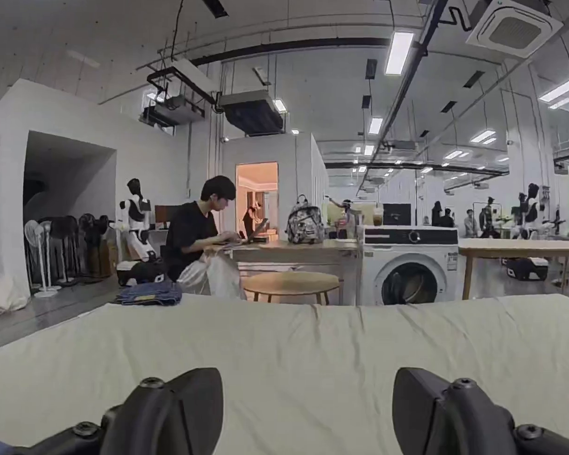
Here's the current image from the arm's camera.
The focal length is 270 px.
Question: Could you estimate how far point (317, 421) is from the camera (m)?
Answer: It's about 0.346 metres away.

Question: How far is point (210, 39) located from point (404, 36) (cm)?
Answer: I get 385.7 centimetres.

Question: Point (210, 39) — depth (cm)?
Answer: I'd estimate 458.6 centimetres.

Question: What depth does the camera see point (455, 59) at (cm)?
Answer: Point (455, 59) sits about 509.8 centimetres away.

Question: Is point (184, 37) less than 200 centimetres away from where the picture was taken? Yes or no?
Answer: no

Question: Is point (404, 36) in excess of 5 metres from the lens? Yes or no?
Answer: no

